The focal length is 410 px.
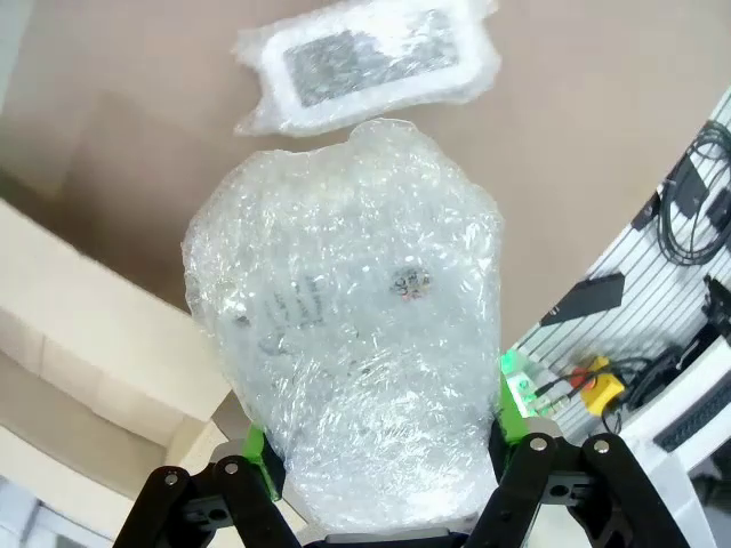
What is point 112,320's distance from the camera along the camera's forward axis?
26.0 cm

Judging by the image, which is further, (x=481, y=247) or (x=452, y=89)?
(x=452, y=89)

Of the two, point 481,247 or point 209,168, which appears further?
point 209,168

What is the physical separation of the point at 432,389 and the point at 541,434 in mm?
34

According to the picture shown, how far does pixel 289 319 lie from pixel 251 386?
0.083 ft

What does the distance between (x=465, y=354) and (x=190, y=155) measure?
0.971 feet

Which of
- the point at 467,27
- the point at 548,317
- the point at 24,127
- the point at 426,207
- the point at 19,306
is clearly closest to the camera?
the point at 426,207

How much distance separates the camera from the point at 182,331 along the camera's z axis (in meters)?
0.26

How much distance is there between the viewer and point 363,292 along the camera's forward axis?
96mm

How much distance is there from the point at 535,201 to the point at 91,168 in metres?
0.41

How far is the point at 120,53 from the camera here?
0.26 metres

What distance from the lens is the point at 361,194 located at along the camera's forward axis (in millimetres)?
94

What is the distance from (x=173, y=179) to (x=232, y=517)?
12.23 inches

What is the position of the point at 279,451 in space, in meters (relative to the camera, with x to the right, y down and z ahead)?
(-0.027, 0.054, 0.119)

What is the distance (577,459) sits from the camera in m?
0.09

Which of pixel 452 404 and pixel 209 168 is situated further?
pixel 209 168

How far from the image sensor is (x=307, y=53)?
9.15 inches

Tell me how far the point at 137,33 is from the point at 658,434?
1.13m

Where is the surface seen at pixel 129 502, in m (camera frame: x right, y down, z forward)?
(-0.316, 0.301, 0.432)

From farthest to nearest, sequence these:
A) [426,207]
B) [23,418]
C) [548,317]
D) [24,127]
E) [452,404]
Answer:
1. [548,317]
2. [23,418]
3. [24,127]
4. [452,404]
5. [426,207]

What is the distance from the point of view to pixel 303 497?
0.13 meters

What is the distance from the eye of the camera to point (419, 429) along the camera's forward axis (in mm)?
116

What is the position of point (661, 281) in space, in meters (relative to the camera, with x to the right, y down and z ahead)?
(0.509, 0.005, 0.580)
